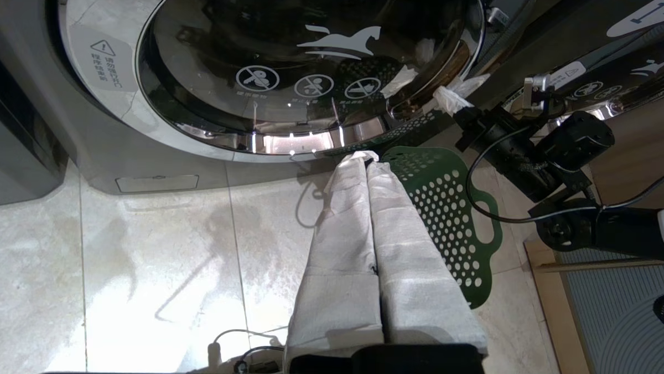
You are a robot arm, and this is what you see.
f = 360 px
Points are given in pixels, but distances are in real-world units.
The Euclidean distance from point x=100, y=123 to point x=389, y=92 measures 46.2 centimeters.
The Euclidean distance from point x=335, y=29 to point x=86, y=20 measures 26.2 centimeters.
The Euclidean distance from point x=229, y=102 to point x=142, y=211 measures 51.4 centimeters.
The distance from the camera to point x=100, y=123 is 46.8 centimeters.
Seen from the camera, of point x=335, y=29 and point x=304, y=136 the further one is point x=304, y=136.
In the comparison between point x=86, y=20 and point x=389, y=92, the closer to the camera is point x=86, y=20.
